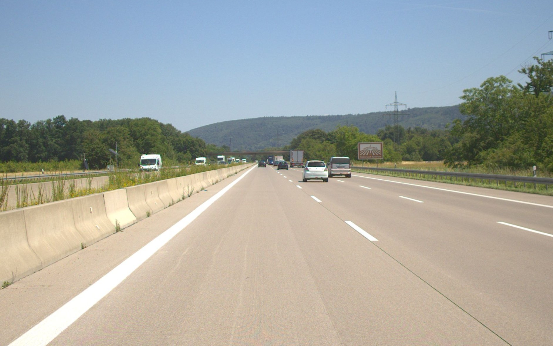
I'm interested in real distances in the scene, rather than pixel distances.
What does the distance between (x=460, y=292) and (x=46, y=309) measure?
466cm

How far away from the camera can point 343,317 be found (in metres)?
9.71

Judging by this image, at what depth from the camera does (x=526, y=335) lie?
8822 millimetres

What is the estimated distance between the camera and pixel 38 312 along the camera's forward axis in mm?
9983

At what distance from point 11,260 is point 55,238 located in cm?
272

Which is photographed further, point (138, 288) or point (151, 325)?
point (138, 288)

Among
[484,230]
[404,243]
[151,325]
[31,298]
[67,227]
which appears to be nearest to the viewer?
[151,325]

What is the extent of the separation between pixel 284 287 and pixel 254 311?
192 centimetres

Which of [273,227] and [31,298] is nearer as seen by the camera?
[31,298]

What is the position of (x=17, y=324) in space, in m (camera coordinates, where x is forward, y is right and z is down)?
(9.16, -2.36, 1.37)

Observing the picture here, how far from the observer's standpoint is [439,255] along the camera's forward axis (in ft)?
52.5

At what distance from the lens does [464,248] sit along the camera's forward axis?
1743 centimetres

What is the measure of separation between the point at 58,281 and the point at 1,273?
104cm

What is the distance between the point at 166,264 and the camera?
47.4 ft

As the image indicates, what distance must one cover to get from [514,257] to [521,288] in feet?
13.2

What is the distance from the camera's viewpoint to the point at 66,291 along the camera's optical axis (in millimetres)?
11479

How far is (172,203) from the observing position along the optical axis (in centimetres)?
3128

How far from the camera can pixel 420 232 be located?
2092 cm

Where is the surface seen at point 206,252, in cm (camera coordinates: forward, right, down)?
(1643, -115, 128)

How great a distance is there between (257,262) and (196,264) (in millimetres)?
925

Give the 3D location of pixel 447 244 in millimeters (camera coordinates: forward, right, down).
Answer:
(18067, 3073, 1275)

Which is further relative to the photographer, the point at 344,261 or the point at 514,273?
the point at 344,261

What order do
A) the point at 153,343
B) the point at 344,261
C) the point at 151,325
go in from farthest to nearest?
1. the point at 344,261
2. the point at 151,325
3. the point at 153,343
